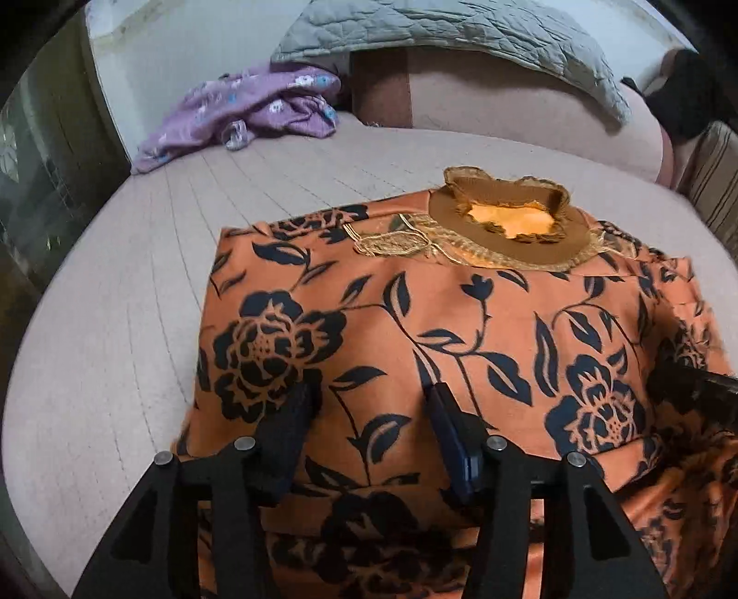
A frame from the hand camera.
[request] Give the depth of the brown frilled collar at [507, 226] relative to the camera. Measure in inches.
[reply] The depth is 7.9 inches.
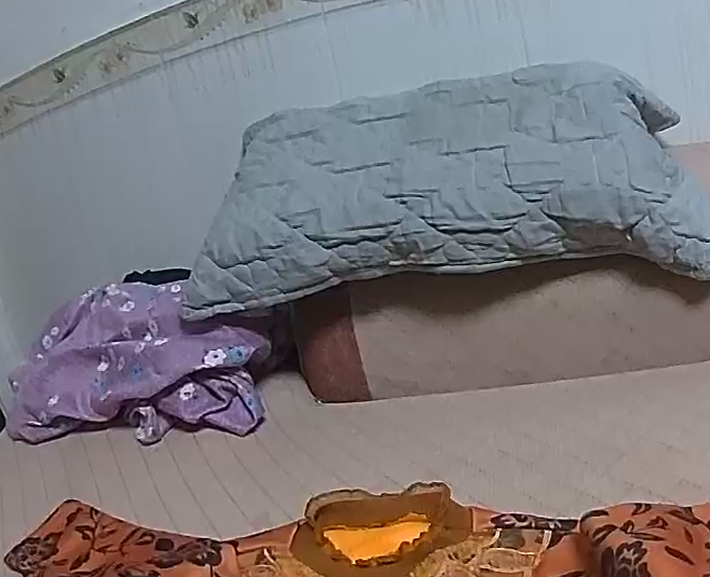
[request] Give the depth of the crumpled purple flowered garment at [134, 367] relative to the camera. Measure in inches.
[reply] The depth is 35.1 inches.
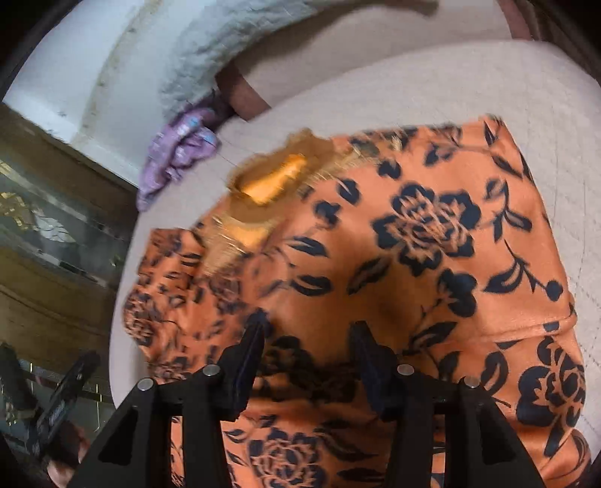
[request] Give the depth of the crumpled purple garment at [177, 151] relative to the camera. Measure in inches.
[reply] The depth is 17.4 inches.
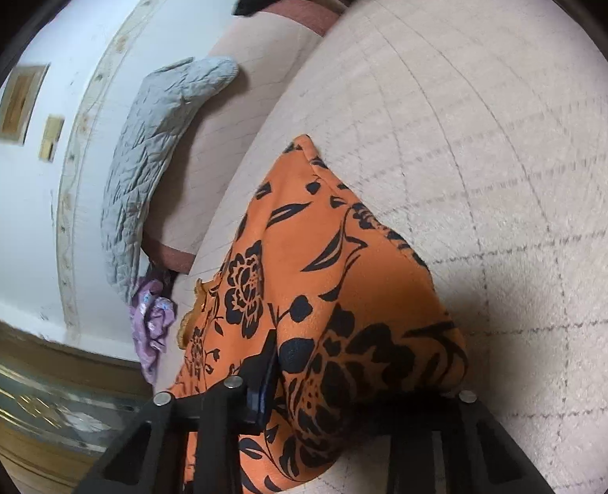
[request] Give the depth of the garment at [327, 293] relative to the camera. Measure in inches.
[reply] The depth is 3.9 inches.
